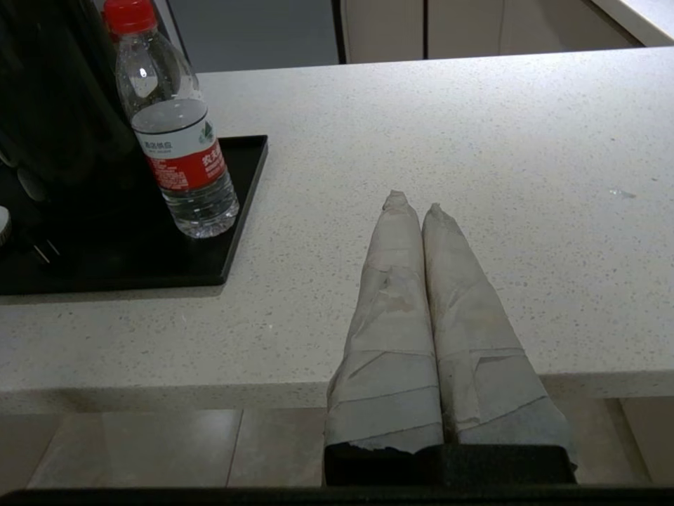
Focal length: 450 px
Depth estimate for the spot at (247,352), please.
=> 347 millimetres
What's the depth of the spot at (243,135) in this frame?
=> 560 millimetres
How far would I have to move to get from the spot at (243,135) to the spot at (247,352) in a straight line?
=> 307 millimetres
how far is it the spot at (330,141) to the spot at (419,143)
=> 109 millimetres
How much extra depth does the spot at (419,143) have over the spot at (641,195)?
=> 106 millimetres
Pick the nearer of the spot at (330,141) and the spot at (223,316).
=> the spot at (223,316)
Estimate how far from the lens the spot at (35,65) is.
=> 395 millimetres
Now find how far the spot at (641,195) is from the spot at (223,316).
=> 415 millimetres
